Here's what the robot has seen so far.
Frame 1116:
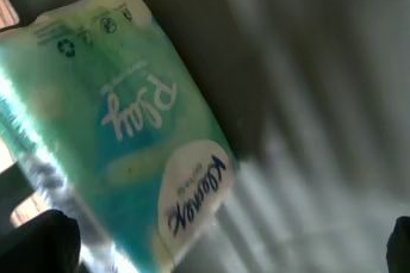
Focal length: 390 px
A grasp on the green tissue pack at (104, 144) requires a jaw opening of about 0.072m.
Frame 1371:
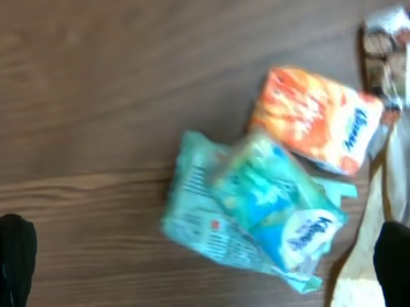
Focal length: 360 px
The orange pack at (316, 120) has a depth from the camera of 0.234m.
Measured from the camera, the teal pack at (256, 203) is 0.210m away.
